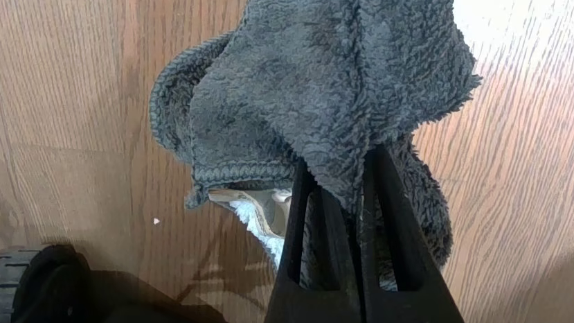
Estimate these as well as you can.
Q1. Please report the distance between the lens and the surface at (74, 218).
A1. It's roughly 539 millimetres from the lens.

Q2. Q: distance between the surface at (531, 268) and the surface at (44, 37)?
A2. Around 584 millimetres.

Q3. Could you work out the distance between the surface at (518, 251) and the surface at (30, 25)?
A3. Roughly 573 millimetres.

Q4. Distance of the surface at (44, 37) from the lens?
A4. Close to 457 millimetres.

